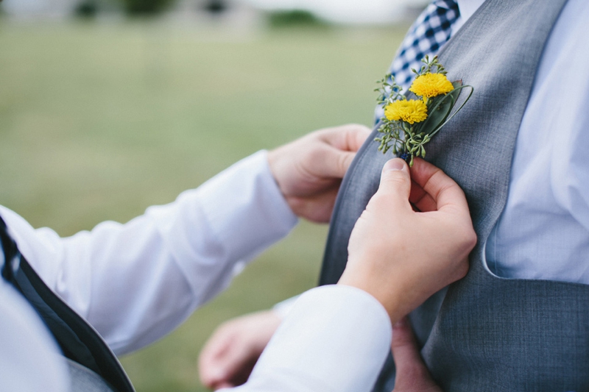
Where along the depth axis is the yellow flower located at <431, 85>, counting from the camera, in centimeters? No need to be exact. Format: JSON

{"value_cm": 53}

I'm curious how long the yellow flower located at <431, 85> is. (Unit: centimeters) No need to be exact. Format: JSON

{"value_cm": 4}

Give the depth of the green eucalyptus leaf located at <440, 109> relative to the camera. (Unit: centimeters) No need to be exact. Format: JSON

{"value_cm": 54}

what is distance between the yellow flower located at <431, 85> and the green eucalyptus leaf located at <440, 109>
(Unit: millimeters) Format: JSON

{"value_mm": 25}

